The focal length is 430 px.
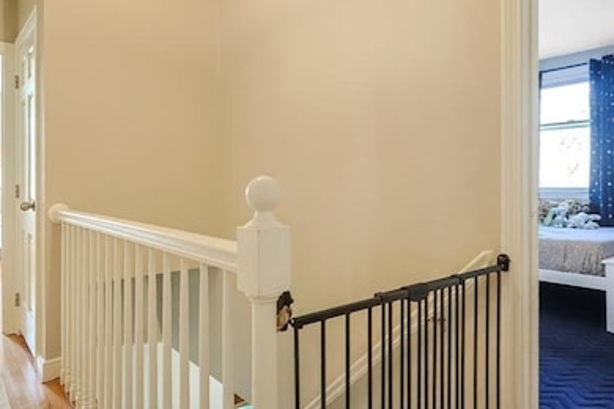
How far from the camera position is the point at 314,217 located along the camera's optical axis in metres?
2.31

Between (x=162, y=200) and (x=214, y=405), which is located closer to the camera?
(x=214, y=405)

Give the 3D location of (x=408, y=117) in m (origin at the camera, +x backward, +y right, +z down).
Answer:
(-1.77, 0.43, -0.37)

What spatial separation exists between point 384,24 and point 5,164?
2.86 meters

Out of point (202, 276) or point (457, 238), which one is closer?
point (202, 276)

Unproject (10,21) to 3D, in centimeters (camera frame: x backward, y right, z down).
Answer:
(-309, -211, -131)

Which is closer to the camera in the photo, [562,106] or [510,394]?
[510,394]

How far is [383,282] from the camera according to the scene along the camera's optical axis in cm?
194

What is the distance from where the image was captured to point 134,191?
2791 millimetres

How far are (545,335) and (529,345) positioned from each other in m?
1.97

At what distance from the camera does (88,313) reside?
195 cm

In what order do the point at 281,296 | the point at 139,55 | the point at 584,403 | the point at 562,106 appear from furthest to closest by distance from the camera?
the point at 562,106, the point at 139,55, the point at 584,403, the point at 281,296

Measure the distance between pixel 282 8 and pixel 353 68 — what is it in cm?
76

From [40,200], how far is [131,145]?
1.93 feet

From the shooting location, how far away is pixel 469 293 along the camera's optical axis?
1533 mm

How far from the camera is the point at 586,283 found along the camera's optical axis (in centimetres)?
327

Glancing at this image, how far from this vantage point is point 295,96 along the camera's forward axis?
2.40 metres

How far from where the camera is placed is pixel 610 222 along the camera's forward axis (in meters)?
4.27

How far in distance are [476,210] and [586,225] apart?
3.30m

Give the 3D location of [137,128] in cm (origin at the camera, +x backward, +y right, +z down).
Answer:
(-278, -107, -50)

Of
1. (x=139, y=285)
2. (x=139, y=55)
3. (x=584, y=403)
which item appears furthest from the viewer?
(x=139, y=55)

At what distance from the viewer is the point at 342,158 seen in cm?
212

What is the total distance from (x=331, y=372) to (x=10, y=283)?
2494 mm
